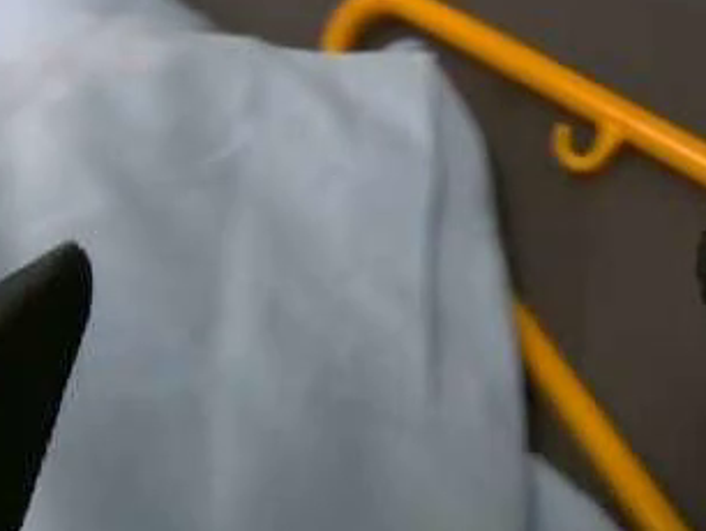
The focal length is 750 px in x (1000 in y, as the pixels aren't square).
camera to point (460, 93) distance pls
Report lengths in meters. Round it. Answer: 0.31 meters
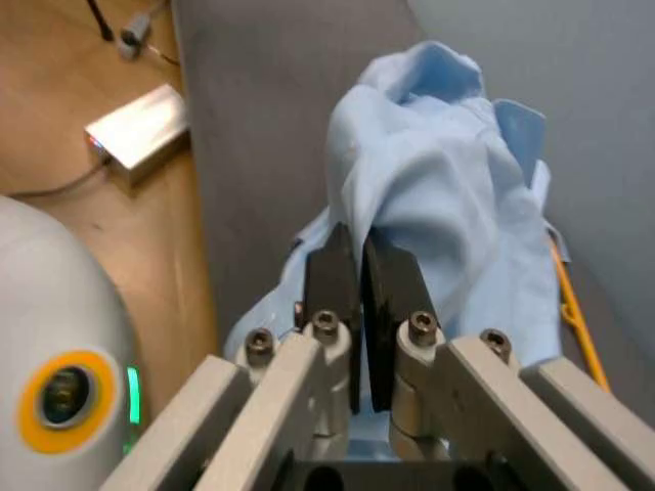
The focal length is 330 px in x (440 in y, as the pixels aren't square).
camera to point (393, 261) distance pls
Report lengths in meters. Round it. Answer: 0.12 meters
